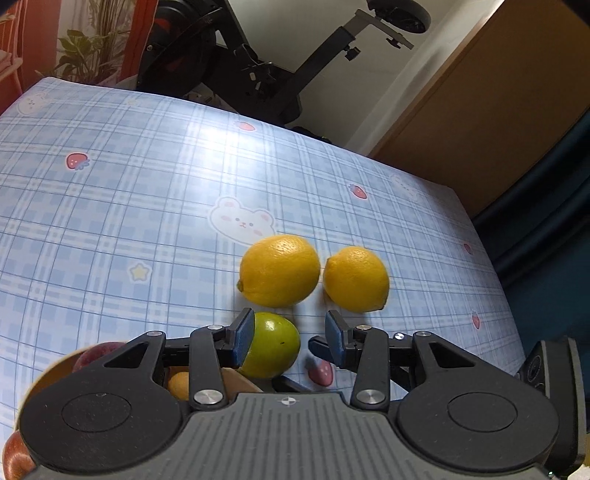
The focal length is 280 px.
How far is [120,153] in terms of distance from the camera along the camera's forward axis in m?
0.232

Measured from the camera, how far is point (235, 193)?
0.271m

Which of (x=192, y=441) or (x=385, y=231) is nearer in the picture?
(x=192, y=441)

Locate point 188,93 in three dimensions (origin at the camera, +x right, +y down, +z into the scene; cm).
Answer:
(-40.9, -63.6, 93.2)

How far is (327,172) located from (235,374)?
0.944 ft

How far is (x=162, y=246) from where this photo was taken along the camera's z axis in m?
0.208

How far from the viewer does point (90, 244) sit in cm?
17.8

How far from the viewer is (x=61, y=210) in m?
0.175

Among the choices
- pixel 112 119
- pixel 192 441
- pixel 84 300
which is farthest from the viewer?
pixel 112 119

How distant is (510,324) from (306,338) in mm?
465

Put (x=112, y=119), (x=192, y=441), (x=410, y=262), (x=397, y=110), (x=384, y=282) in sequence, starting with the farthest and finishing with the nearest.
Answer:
1. (x=397, y=110)
2. (x=410, y=262)
3. (x=112, y=119)
4. (x=384, y=282)
5. (x=192, y=441)

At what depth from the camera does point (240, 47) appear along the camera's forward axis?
58.7cm

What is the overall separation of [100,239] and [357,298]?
0.719 ft

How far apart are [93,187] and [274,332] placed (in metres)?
0.206

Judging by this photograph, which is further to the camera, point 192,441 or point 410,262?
point 410,262

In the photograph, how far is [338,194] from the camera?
0.345 metres

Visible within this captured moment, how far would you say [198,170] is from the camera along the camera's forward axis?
0.869 feet

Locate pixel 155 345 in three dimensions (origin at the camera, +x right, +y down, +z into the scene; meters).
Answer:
(-0.045, 0.032, 0.082)

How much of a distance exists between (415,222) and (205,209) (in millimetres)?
314

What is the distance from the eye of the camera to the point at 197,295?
201 mm

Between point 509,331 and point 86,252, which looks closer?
point 86,252

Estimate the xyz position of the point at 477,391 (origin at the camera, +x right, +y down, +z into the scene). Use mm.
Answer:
(49, 37, 52)

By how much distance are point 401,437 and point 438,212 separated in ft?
1.654
